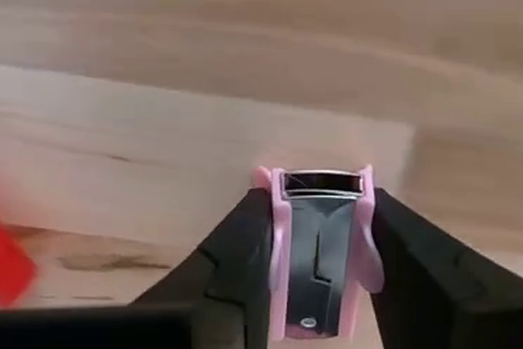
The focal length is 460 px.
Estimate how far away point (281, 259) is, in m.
0.096
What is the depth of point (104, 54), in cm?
10.3
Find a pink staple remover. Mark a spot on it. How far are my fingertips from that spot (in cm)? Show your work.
Where the fingertips would meet: pixel (322, 207), depth ≈ 10.9 cm
Pink staple remover: pixel (324, 256), depth ≈ 9.9 cm
Forward = object depth − fingertip depth = 9.9 − 10.9 = -1.0 cm
Right of the fingertips ≈ -0.1 cm
Down from the fingertips ≈ 0.9 cm
Total distance = √(forward² + right² + down²) = √((-1.0)² + (-0.1)² + 0.9²) = 1.3 cm
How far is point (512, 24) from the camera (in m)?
0.098
